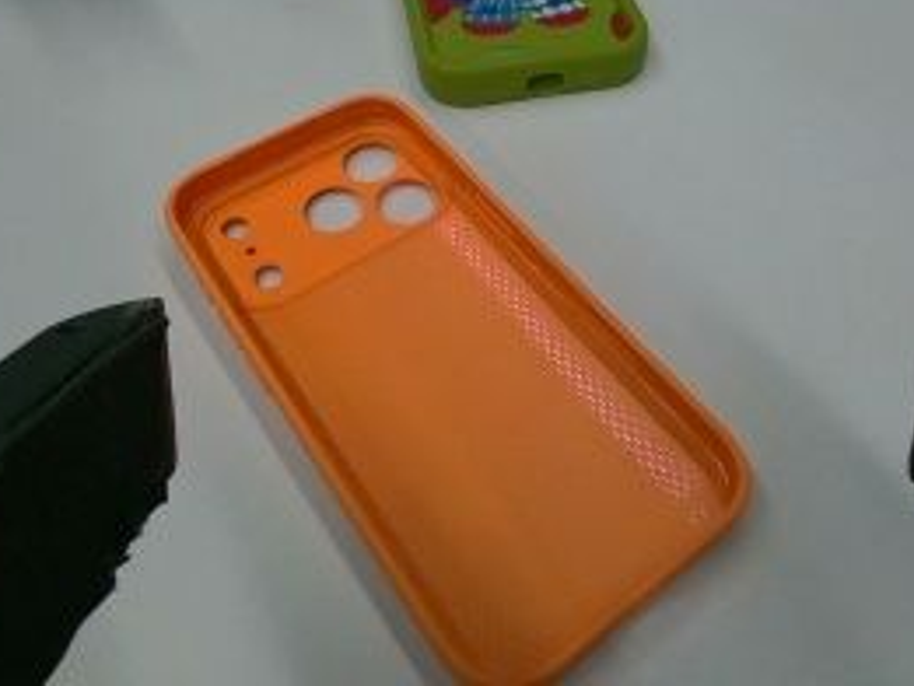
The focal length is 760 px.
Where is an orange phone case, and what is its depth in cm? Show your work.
Location: (460, 372)
Opposite edges: (319, 472), (558, 267)
Size in the image = √((558 − 319)² + (472 − 267)²) = 315 px
Actual size ≈ 7.7 cm
Depth = focal length × actual size / size in the image = 760 × 7.7 / 315 = 18.6 cm
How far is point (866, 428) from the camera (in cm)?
17.2
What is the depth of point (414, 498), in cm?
16.3
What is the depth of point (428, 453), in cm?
17.0
